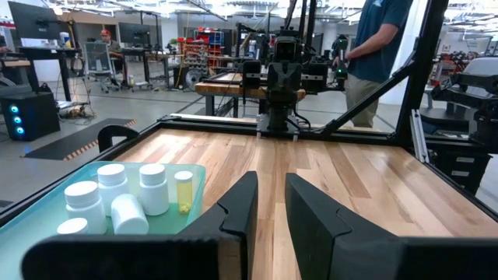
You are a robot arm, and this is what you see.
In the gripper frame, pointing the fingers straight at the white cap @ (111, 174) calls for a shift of 20.9 cm left and 10.9 cm down.
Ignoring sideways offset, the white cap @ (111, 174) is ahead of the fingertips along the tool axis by 22.1 cm.
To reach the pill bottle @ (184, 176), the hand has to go left.
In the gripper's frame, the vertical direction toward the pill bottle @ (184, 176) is down.
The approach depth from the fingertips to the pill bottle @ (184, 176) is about 24.2 cm.
